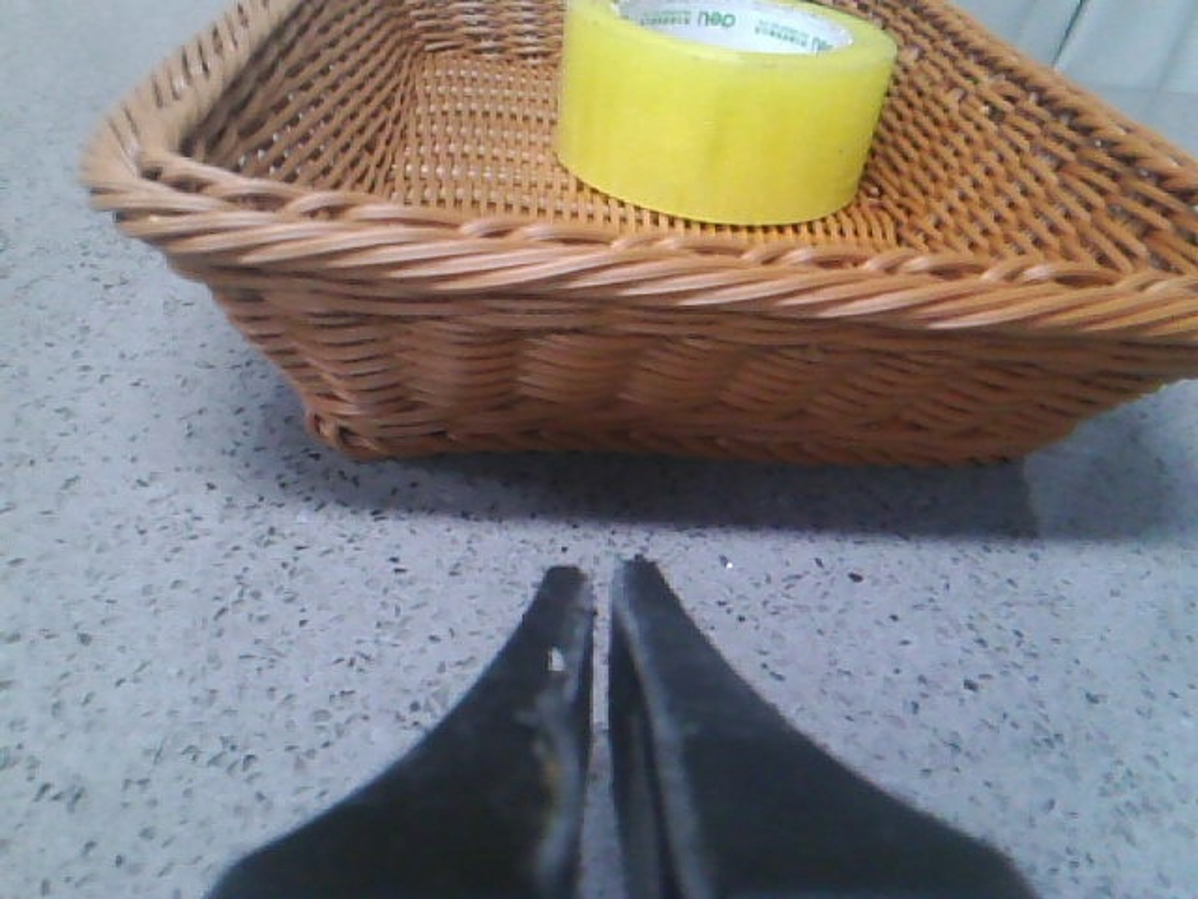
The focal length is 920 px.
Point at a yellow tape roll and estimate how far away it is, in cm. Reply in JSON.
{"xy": [725, 105], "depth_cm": 27.5}
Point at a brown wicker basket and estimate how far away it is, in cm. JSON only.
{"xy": [620, 326], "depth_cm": 15.8}
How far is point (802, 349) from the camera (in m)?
0.17
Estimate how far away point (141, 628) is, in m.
0.16
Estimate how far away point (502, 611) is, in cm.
17.0
